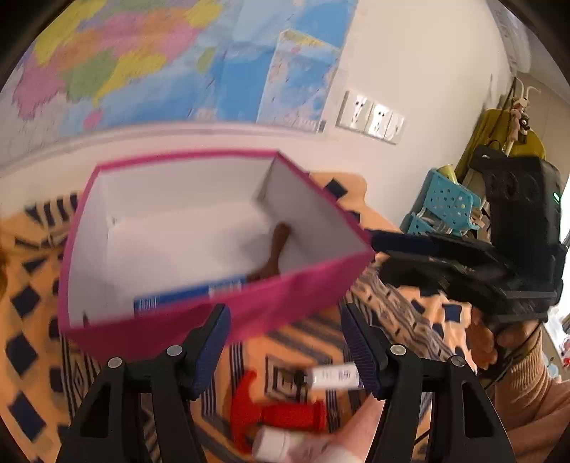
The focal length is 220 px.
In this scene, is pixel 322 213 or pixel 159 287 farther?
pixel 322 213

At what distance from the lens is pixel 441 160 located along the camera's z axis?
2.342ft

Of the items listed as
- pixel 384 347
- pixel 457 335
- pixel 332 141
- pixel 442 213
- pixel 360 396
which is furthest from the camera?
pixel 442 213

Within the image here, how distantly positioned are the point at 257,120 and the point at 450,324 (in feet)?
1.61

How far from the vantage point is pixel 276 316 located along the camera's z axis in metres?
0.20

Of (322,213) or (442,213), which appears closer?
(322,213)

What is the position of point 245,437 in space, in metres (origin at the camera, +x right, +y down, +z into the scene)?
(-0.036, 0.168, 0.141)

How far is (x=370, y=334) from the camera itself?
0.282ft

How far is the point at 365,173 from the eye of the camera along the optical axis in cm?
54.8

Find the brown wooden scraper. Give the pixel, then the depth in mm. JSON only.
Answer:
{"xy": [274, 249], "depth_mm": 318}

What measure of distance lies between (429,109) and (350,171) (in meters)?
0.39

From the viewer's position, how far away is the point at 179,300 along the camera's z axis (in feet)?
0.75

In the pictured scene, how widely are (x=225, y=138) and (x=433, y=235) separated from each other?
330 mm

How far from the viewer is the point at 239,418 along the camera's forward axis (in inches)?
5.82

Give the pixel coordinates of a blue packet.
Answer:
(185, 297)

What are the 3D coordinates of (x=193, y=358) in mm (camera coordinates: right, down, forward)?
(-34, 40, 69)

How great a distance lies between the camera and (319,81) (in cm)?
31.2

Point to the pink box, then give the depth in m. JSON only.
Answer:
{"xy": [249, 306], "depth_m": 0.158}

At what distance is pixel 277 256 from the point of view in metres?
0.31

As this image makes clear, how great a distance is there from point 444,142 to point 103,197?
1.06 meters
